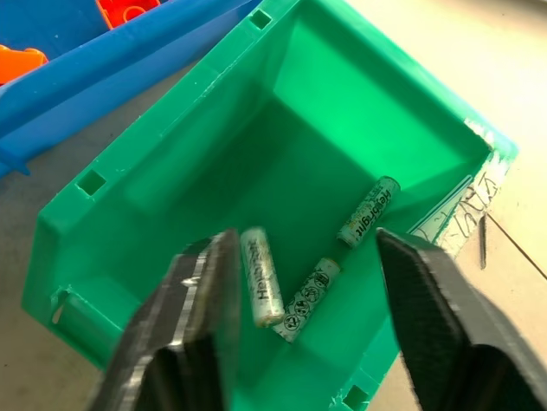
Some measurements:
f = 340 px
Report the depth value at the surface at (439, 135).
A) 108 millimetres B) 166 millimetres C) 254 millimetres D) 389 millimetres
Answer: B
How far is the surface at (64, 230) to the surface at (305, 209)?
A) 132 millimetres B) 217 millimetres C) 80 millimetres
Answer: A
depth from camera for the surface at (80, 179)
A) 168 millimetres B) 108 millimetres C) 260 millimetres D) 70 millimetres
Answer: B
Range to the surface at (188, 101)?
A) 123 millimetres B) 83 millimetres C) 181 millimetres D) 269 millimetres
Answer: A
